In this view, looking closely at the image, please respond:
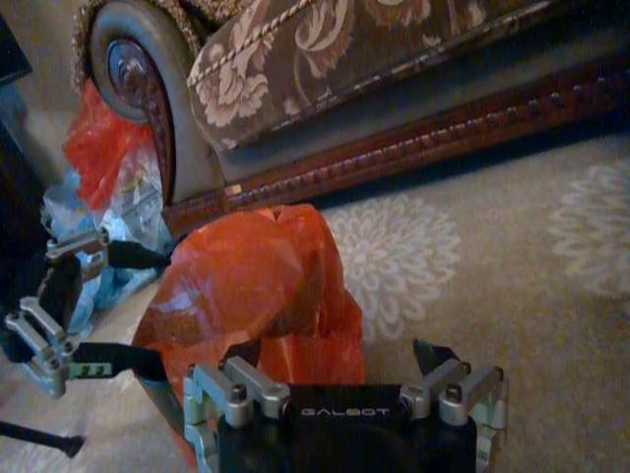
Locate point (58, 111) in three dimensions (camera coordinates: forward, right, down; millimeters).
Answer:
(1942, -1580, -597)

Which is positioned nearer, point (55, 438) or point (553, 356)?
point (553, 356)

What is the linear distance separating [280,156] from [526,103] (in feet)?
1.966

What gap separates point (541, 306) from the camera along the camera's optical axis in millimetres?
509

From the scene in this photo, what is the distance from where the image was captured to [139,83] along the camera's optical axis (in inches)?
35.11

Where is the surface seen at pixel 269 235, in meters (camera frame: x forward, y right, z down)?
(0.319, -0.048, -0.006)

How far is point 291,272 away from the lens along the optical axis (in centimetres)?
29.0

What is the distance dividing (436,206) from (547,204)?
0.757 ft

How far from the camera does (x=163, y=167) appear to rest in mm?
991

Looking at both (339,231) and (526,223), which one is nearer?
(526,223)

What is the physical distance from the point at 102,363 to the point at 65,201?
1.200 m

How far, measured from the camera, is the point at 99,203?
1.112 metres

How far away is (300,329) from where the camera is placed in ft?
0.929

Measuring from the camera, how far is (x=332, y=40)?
67.1 centimetres

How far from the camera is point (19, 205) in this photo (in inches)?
70.19

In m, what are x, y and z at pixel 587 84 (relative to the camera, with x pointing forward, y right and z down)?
(0.657, 0.553, -0.244)

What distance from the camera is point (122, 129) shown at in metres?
1.110

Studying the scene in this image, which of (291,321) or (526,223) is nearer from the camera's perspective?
(291,321)

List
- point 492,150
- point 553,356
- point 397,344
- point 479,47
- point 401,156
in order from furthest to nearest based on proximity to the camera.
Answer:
point 492,150
point 401,156
point 479,47
point 397,344
point 553,356

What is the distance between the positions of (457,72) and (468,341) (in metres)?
0.450

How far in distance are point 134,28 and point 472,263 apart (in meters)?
0.935

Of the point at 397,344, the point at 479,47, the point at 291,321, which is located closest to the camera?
the point at 291,321

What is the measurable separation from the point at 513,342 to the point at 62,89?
7.966 ft
